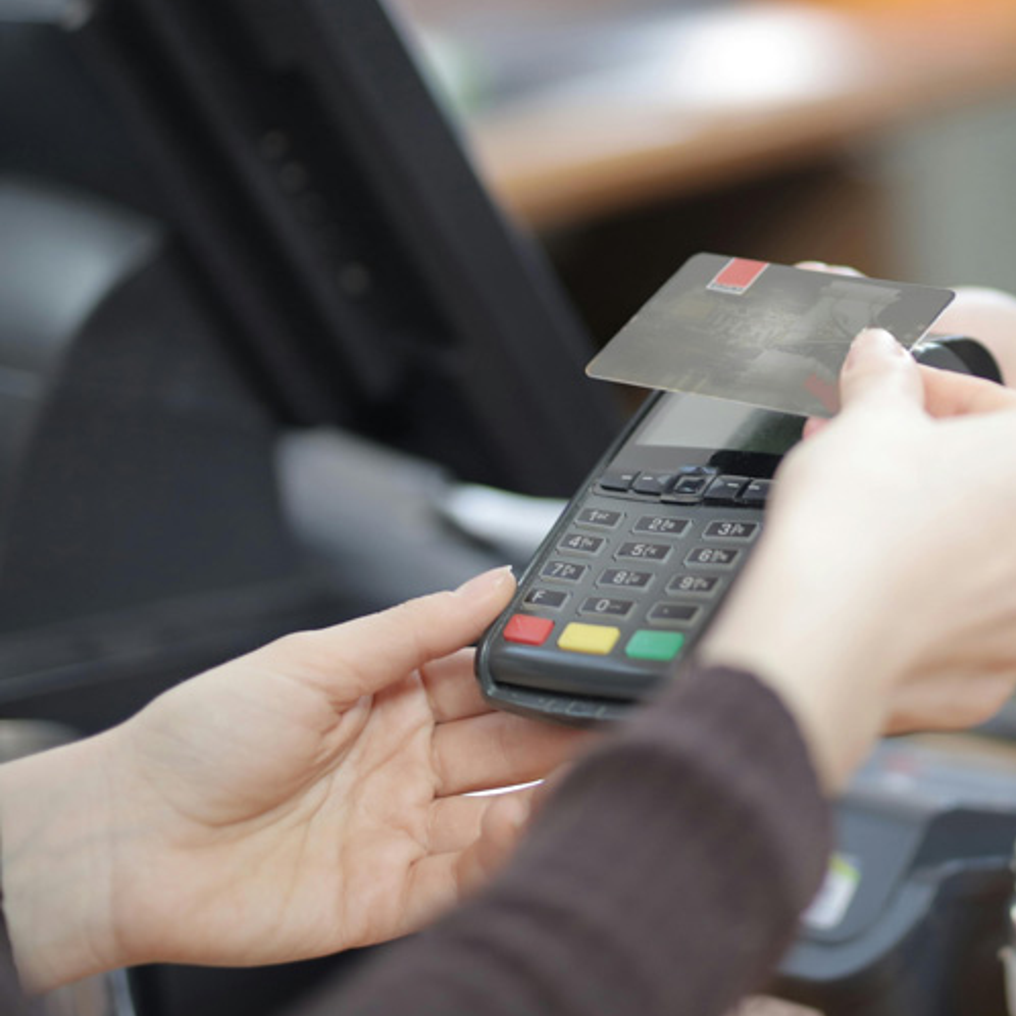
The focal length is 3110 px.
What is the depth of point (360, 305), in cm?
96.3
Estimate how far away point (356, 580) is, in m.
0.97
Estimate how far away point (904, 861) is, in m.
0.93
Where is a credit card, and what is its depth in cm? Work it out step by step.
Position in the image: (759, 333)
Edge pixels: (588, 366), (943, 309)
Apparent size = sqrt((943 - 588)**2 + (366 - 309)**2) = 360 px
Actual size ~ 9.7 cm
Depth = focal length * actual size / apparent size = 3110 * 9.7 / 360 = 83.8 cm
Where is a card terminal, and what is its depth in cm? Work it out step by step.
Position in the image: (647, 553)
Edge pixels: (496, 704), (966, 337)
Apparent size = sqrt((966 - 496)**2 + (704 - 337)**2) = 596 px
Actual size ~ 15.8 cm
Depth = focal length * actual size / apparent size = 3110 * 15.8 / 596 = 82.4 cm
